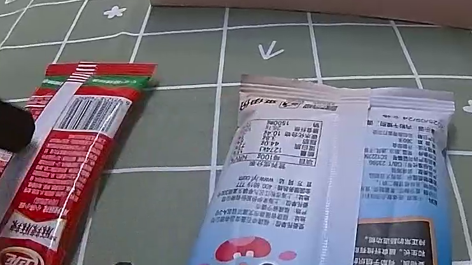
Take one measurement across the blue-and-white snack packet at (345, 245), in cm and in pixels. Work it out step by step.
True span ≈ 7.8 cm
Edge pixels: (195, 245), (449, 246)
Apparent span = √((449 − 195)² + (246 − 245)²) = 254 px
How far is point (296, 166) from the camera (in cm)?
16.1
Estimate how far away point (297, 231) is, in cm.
14.0
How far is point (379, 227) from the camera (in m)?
0.14
